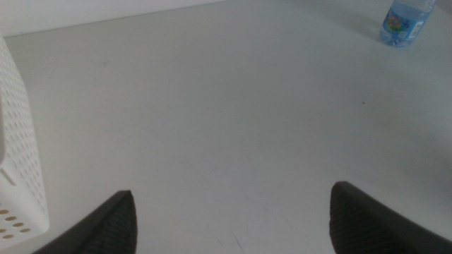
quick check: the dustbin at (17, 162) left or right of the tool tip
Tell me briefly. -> Measured against the claw, the dustbin at (17, 162) lies left.
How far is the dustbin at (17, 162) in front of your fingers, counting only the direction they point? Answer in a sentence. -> For the fingertips to be even with the dustbin at (17, 162), the arm must advance 6.5 inches.
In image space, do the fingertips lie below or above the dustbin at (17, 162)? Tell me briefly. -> The fingertips appear below the dustbin at (17, 162) in the image.
